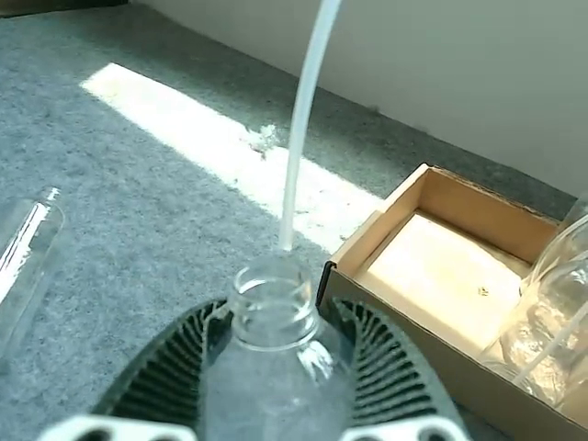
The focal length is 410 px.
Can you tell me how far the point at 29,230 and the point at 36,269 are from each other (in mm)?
37

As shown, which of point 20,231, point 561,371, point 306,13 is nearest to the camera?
point 561,371

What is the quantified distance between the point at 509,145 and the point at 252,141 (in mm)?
259

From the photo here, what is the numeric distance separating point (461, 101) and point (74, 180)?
0.37 m

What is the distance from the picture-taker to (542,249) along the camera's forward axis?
308mm

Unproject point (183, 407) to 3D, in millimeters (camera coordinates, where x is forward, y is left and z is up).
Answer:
(82, 24, -37)

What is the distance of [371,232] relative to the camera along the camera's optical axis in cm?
27.3

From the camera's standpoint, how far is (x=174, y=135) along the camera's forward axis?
0.38 m

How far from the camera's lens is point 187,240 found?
0.28m

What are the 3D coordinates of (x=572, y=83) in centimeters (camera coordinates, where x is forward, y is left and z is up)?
(36.6, -23.7, 12.2)

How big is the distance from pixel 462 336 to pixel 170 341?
21.1 centimetres

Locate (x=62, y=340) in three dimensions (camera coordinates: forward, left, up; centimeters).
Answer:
(21.7, 12.6, -6.2)

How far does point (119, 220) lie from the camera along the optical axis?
0.29 metres

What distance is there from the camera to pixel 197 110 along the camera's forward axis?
0.43 meters

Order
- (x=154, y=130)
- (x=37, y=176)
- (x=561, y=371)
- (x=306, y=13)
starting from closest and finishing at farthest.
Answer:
(x=561, y=371) < (x=37, y=176) < (x=154, y=130) < (x=306, y=13)

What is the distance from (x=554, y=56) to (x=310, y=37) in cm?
26.4

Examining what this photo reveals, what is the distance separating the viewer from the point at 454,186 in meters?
0.33

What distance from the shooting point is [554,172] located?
0.41 metres

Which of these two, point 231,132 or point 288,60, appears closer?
point 231,132

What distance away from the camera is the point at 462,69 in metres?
0.41

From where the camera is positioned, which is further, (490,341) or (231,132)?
(231,132)

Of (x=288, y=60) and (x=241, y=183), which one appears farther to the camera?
(x=288, y=60)

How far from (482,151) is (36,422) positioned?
43.3 cm
